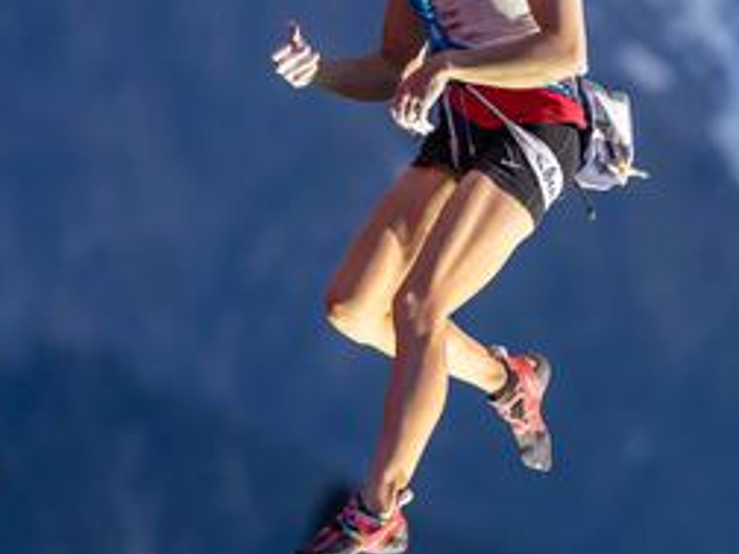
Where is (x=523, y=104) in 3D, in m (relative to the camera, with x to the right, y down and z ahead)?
(0.64, -0.72, 23.50)

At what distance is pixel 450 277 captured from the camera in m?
23.1

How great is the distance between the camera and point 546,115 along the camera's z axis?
23531 millimetres

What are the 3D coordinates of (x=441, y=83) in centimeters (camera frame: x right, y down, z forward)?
(29, -77, 2252)

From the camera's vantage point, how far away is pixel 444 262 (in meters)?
23.0

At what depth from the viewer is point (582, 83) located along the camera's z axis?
2351cm

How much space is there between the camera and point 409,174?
2350cm

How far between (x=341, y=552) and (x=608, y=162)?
200 centimetres

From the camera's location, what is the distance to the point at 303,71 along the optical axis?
2303 centimetres

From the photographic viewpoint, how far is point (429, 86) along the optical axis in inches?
886

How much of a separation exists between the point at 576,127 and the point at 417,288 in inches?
43.3

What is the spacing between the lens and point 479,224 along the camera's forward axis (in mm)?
23136

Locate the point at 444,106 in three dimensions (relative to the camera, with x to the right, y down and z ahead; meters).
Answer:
(0.31, -0.70, 23.33)

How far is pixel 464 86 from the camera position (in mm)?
23206

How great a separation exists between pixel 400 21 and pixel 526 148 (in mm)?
1086

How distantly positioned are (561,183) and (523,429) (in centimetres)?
143

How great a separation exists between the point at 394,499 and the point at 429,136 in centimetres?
153
